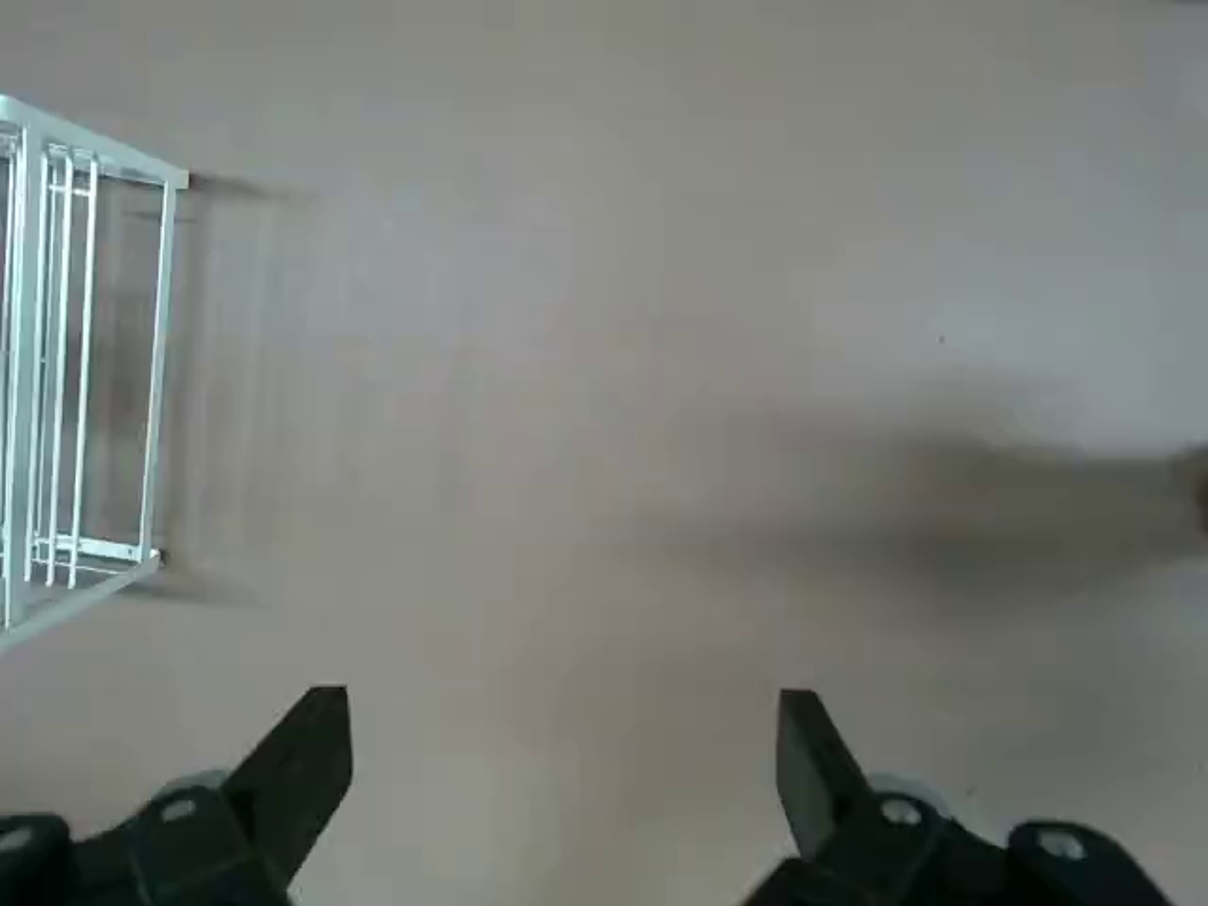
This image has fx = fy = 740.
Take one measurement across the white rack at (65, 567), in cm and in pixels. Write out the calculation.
True span ≈ 31.8 cm
Edge pixels: (94, 133), (94, 603)
Apparent span = 603 − 133 = 470 px
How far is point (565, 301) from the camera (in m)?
0.571
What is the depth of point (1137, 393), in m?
0.586
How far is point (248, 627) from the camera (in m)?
0.606
